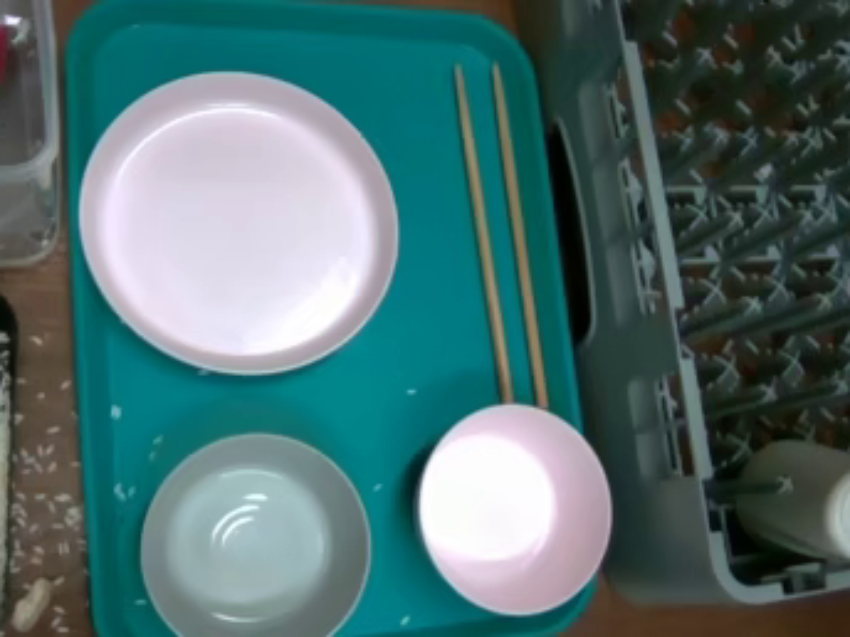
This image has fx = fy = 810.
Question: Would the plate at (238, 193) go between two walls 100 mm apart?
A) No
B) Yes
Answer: A

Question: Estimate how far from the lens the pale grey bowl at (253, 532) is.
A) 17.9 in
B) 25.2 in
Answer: A

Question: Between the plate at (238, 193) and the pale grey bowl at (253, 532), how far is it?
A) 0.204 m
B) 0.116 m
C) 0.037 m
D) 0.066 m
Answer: A

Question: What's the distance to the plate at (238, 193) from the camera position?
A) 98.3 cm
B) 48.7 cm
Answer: B

